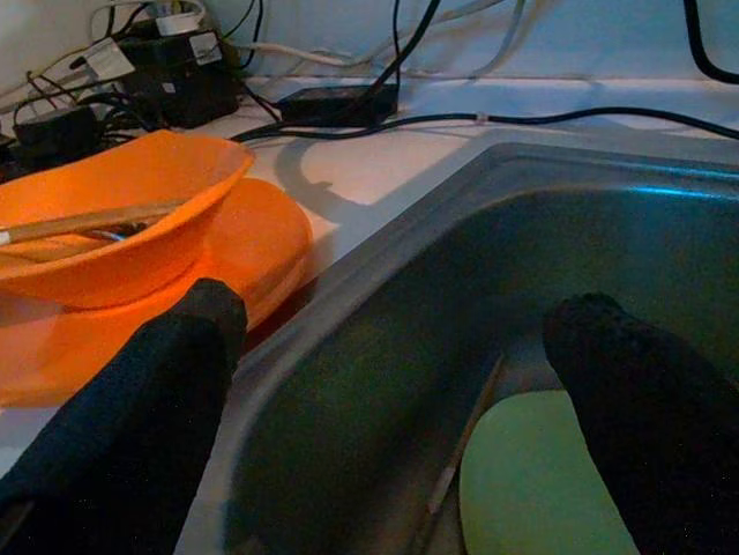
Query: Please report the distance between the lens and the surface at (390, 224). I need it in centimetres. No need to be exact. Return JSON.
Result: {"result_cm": 31}
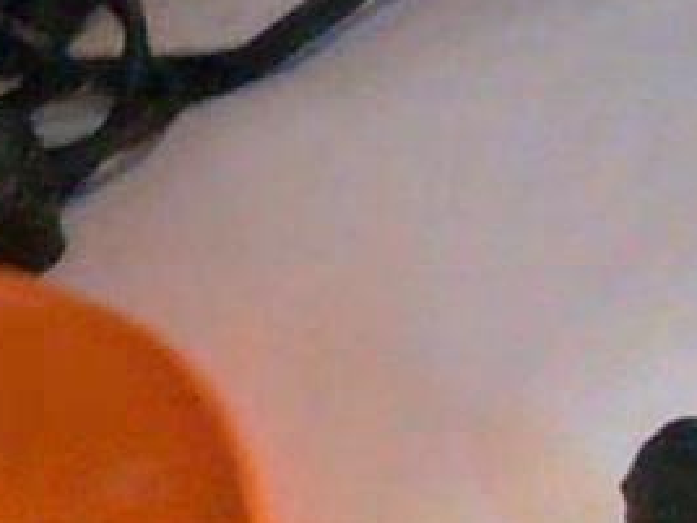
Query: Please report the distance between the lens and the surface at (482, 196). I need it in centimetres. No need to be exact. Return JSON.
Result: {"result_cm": 25}
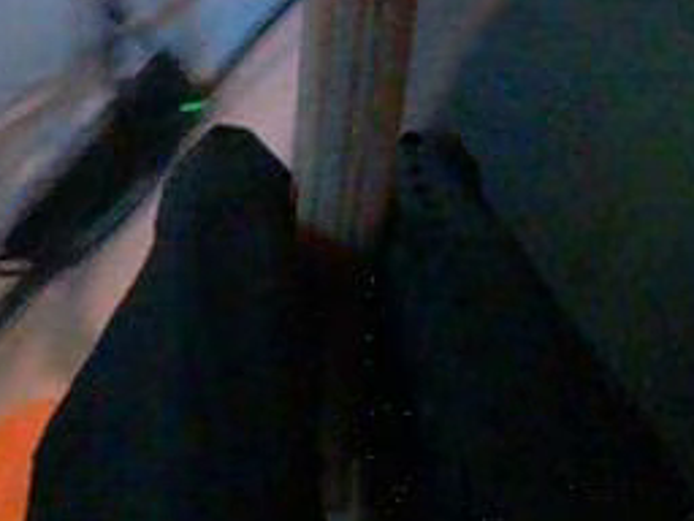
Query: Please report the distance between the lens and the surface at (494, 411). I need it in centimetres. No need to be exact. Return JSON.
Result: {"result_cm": 7}
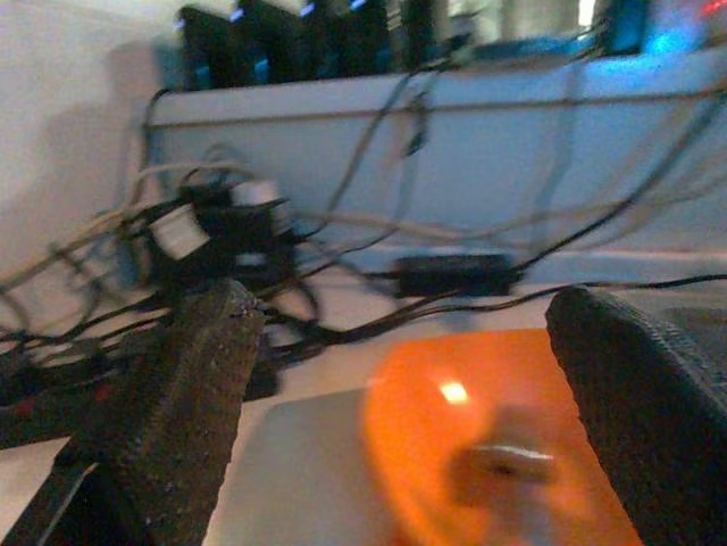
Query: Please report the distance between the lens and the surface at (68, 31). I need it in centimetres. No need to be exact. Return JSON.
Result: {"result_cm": 51}
